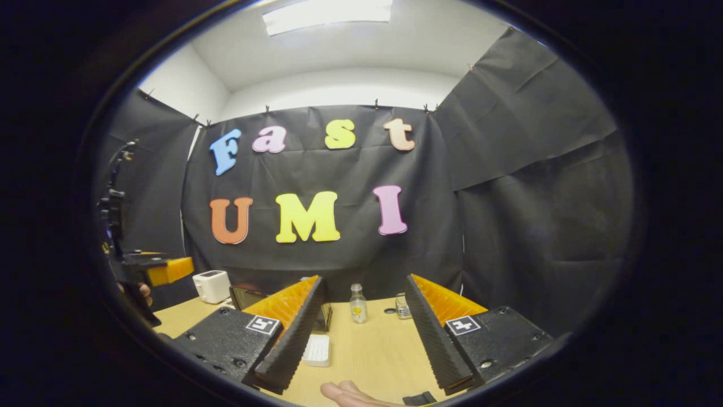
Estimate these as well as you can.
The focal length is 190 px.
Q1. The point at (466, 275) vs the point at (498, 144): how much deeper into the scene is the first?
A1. 24.4 centimetres more distance.

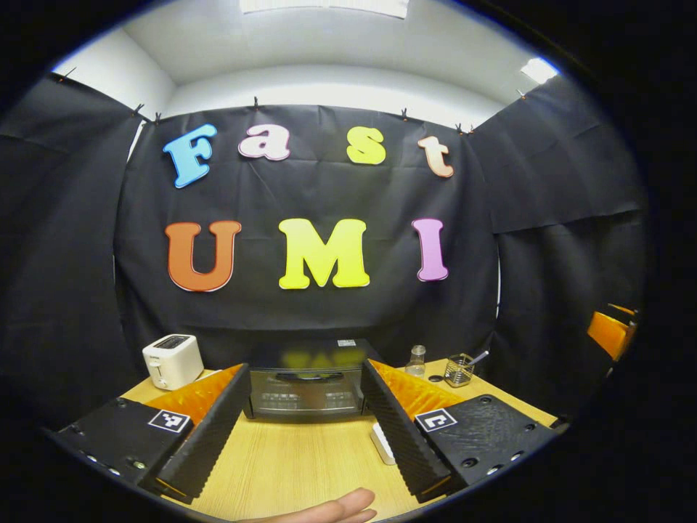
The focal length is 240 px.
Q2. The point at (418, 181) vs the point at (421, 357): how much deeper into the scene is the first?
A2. 38.2 centimetres more distance.

